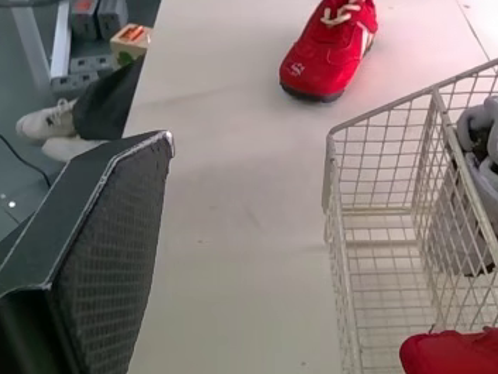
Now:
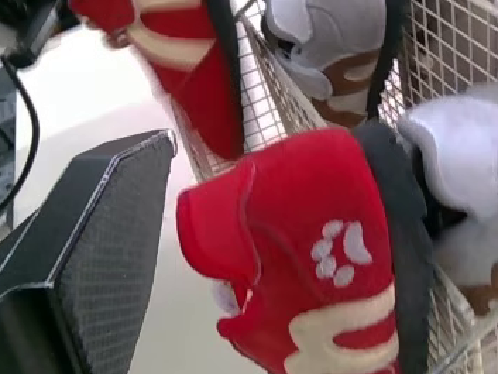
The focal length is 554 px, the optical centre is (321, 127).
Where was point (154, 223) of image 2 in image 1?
on the gripper
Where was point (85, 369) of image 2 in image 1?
on the gripper
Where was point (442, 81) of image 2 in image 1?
out of view
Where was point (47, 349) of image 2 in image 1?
on the gripper
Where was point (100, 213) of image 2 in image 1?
on the gripper
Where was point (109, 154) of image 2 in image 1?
on the gripper
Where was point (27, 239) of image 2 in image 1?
on the gripper
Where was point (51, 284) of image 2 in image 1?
on the gripper
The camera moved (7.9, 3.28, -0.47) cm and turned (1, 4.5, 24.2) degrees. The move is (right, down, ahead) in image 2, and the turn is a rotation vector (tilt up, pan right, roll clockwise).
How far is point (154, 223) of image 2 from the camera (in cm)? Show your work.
Match in image 1: it moves with the camera, so can't triangulate
Estimated depth ~ 9.3 cm
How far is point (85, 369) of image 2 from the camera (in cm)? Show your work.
Match in image 1: it moves with the camera, so can't triangulate
Estimated depth ~ 6.6 cm
